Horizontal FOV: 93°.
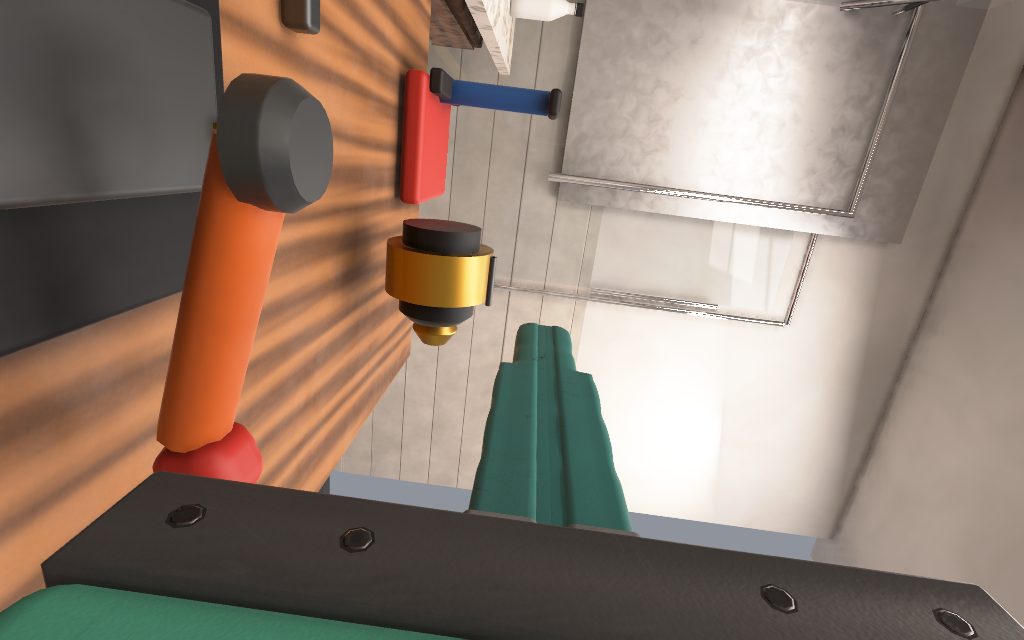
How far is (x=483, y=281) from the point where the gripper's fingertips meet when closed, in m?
0.234

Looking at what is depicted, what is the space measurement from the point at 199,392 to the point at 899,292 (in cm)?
264.9

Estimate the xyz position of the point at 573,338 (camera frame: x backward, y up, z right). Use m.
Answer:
(-2.266, -0.085, 0.283)

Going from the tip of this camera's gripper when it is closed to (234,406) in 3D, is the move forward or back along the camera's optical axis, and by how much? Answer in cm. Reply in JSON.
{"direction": "back", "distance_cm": 4.2}

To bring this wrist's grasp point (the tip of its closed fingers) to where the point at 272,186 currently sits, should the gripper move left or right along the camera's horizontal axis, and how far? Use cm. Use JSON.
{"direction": "left", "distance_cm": 7.4}

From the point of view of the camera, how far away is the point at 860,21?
1.762 meters

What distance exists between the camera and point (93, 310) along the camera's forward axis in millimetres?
150

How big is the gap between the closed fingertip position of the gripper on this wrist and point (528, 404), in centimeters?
7.4

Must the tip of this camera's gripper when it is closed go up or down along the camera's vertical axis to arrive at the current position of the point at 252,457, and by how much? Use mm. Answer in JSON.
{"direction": "down", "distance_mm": 35}

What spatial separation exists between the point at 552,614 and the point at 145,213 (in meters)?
0.180

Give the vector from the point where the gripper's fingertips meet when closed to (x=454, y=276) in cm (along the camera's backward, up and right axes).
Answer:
(-20.3, 5.0, -6.0)

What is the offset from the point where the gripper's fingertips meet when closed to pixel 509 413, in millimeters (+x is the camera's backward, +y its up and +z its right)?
(79, -11, -13)

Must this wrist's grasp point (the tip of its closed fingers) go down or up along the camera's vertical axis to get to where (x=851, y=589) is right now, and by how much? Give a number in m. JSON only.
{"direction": "down", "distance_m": 0.026}

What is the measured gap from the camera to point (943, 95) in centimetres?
181.9

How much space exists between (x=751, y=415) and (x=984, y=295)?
975 mm

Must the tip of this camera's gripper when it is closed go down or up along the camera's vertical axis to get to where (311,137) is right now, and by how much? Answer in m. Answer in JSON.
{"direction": "up", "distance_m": 0.063}

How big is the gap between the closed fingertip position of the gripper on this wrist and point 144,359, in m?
0.172

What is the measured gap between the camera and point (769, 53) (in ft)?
5.933

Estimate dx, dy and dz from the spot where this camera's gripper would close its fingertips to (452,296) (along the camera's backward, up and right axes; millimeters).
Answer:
(-208, 33, -62)

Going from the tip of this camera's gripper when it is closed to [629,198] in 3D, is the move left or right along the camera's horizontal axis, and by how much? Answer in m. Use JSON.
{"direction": "right", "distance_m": 0.464}
